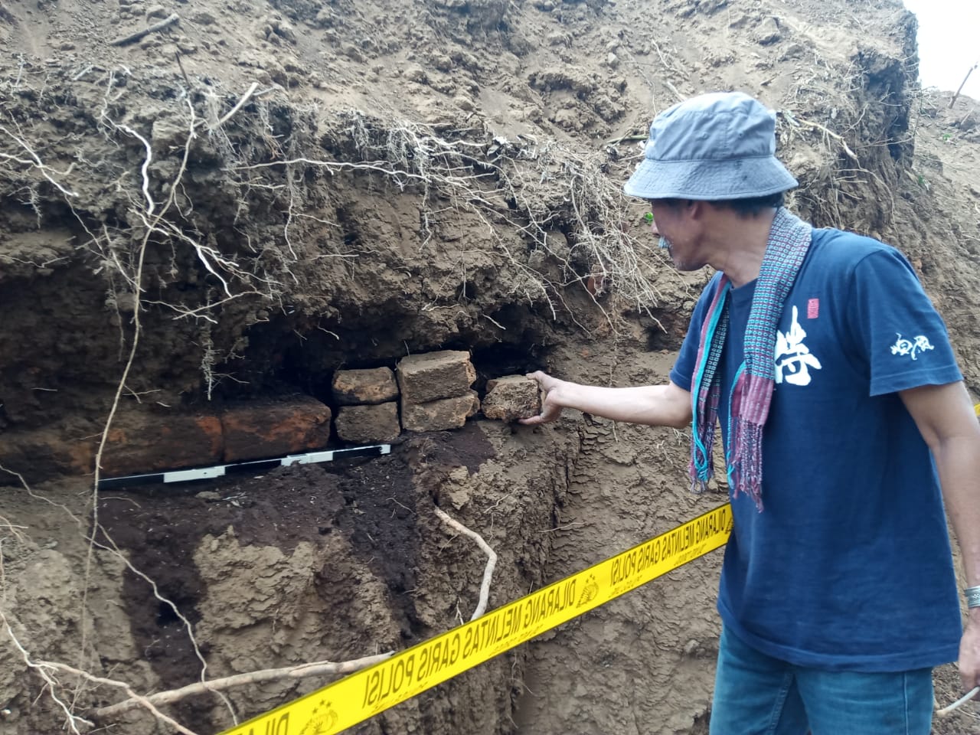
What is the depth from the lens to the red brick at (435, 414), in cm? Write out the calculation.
Edge pixels: (401, 419), (478, 407)
Physical span across the view ≈ 34.7 cm
Span in the image = sqrt((478 - 401)^2 + (419 - 407)^2) = 78 px
Focal length ≈ 690 px
Depth = focal length * physical span / span in the image = 690 * 34.7 / 78 = 307.0 cm
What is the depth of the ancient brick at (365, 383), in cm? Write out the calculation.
Edge pixels: (331, 389), (397, 384)
Physical span across the view ≈ 28.5 cm
Span in the image = sqrt((397 - 331)^2 + (389 - 384)^2) = 66 px
Depth = focal length * physical span / span in the image = 690 * 28.5 / 66 = 298.0 cm
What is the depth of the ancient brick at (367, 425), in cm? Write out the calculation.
Edge pixels: (334, 427), (399, 421)
Physical span across the view ≈ 28.4 cm
Span in the image = sqrt((399 - 334)^2 + (427 - 421)^2) = 65 px
Depth = focal length * physical span / span in the image = 690 * 28.4 / 65 = 301.5 cm
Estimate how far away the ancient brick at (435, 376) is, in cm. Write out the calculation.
Edge pixels: (397, 383), (475, 368)
Physical span across the view ≈ 34.8 cm
Span in the image = sqrt((475 - 397)^2 + (383 - 368)^2) = 79 px
Depth = focal length * physical span / span in the image = 690 * 34.8 / 79 = 303.9 cm
